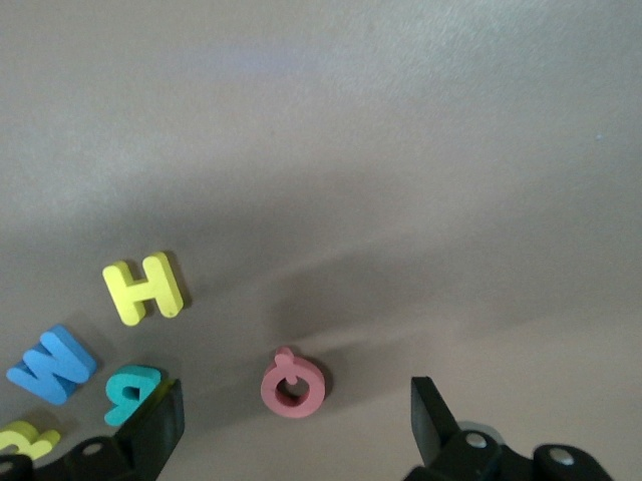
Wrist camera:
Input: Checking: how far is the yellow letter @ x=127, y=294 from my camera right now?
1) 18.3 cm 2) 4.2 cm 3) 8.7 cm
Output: 1
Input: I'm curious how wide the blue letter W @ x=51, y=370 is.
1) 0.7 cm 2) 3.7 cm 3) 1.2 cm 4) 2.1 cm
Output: 2
